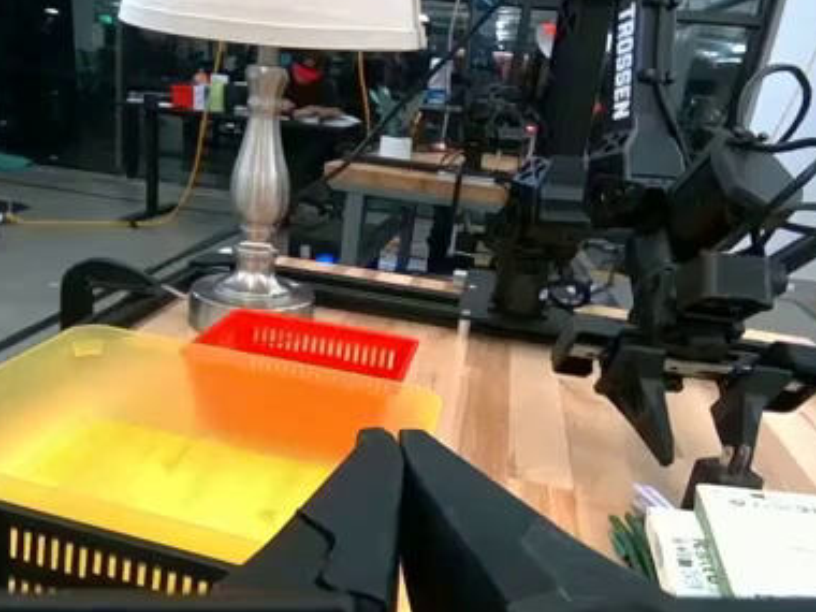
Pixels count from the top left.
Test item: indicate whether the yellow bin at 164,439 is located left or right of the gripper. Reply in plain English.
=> Horizontally, the yellow bin at 164,439 is offset from the gripper to the left.
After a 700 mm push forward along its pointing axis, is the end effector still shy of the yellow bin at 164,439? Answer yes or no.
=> No.
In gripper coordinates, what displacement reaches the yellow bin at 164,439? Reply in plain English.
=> Using the gripper's own axes, the move from the fingertips to the yellow bin at 164,439 is 130 mm left, 169 mm down and 328 mm forward.
